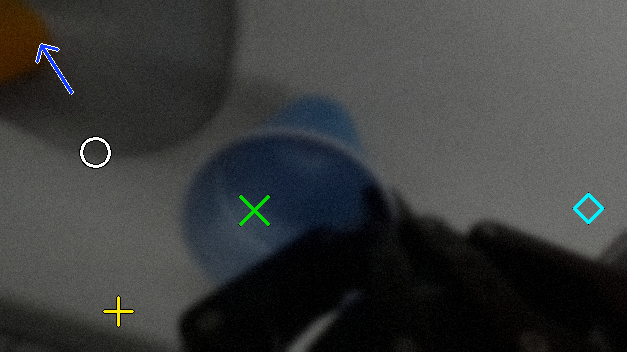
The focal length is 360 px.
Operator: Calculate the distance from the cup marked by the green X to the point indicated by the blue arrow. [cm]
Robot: 24.0 centimeters
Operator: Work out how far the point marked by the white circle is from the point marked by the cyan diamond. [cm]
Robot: 47.0 centimeters
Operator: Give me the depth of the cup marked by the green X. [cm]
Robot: 20.2 centimeters
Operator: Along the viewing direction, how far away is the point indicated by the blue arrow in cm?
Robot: 28.8 centimeters
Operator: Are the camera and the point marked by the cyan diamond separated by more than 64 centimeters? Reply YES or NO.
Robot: NO
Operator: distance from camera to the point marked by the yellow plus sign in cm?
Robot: 45.4 centimeters
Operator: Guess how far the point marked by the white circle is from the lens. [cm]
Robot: 33.9 centimeters
